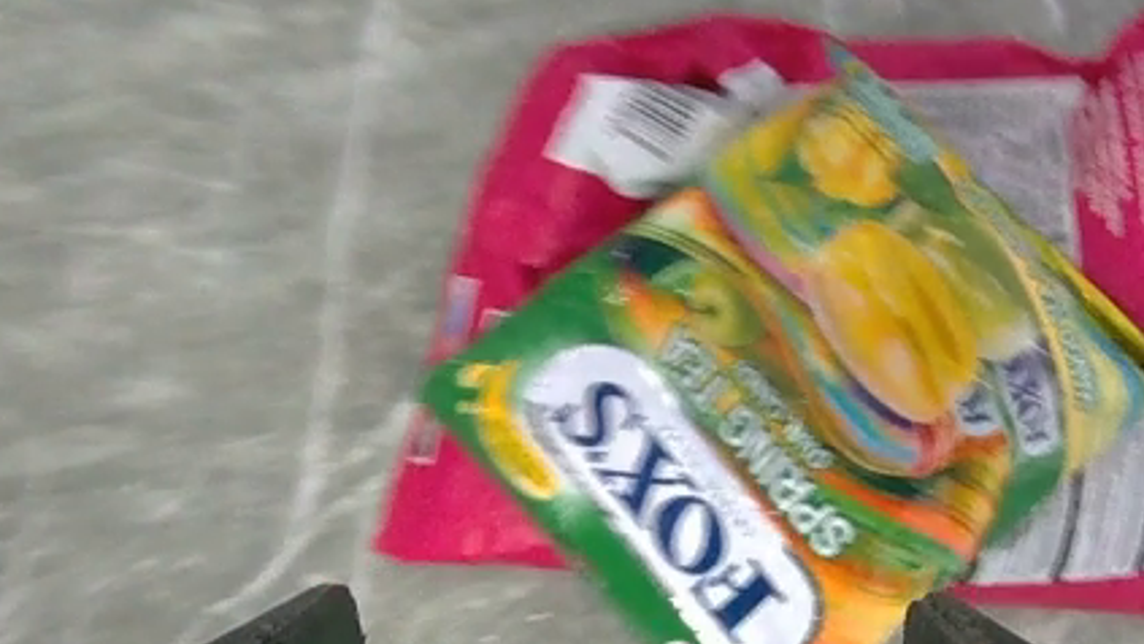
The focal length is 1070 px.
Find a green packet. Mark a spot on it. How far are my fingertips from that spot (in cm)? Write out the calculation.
Where the fingertips would meet: at (650, 602), depth ≈ 14.9 cm
Green packet: at (828, 369), depth ≈ 26.6 cm
Forward = object depth − fingertip depth = 26.6 − 14.9 = 11.7 cm
Right of the fingertips ≈ 4.2 cm
Down from the fingertips ≈ -4.5 cm
Straight-line distance = √(forward² + right² + down²) = √(11.7² + 4.2² + (-4.5)²) = 13.2 cm
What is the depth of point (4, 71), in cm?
31.7
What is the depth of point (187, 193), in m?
0.321
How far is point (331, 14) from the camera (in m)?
0.328
